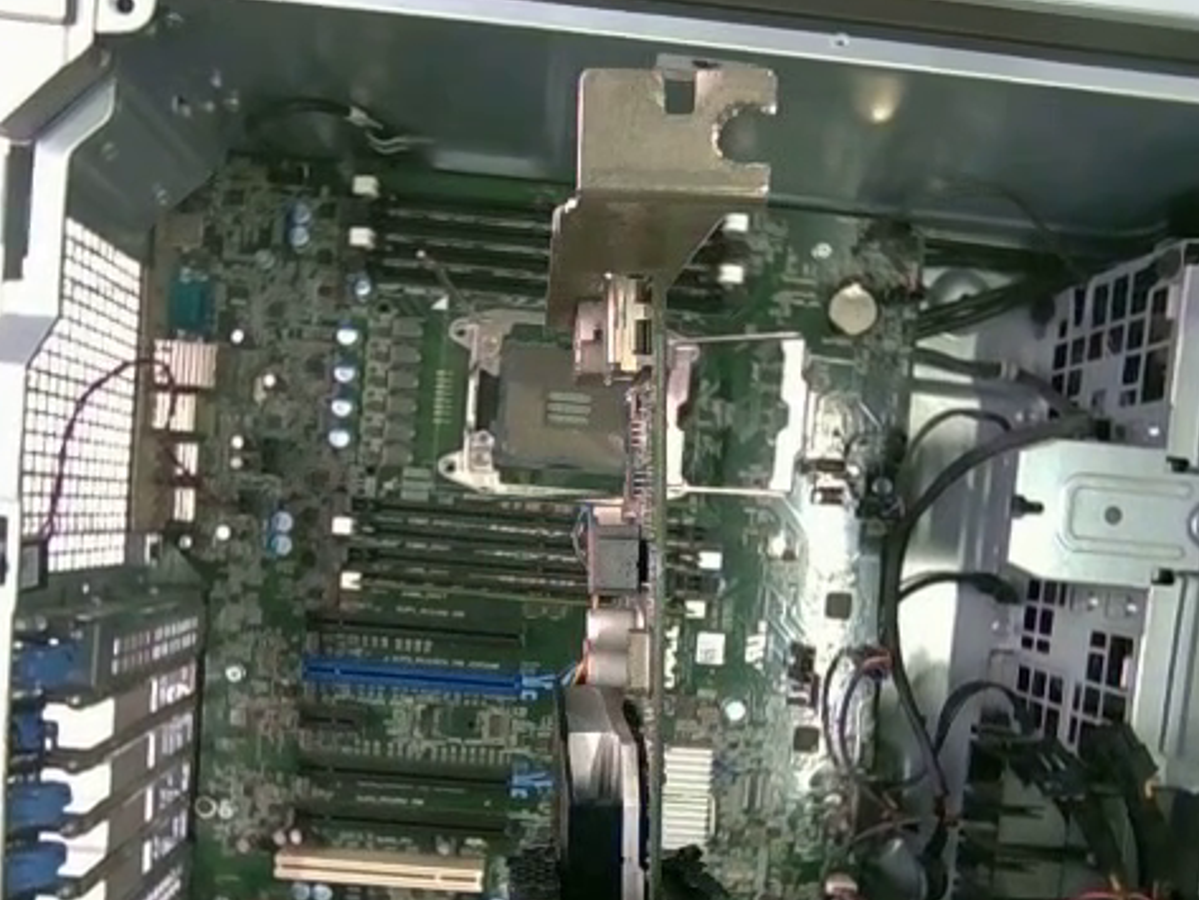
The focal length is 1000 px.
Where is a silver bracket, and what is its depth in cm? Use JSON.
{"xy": [1109, 515], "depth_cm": 34.1}
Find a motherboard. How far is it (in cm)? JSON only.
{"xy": [394, 457], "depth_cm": 40.9}
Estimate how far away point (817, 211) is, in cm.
40.9
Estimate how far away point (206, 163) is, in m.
0.358
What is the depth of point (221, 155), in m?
0.368
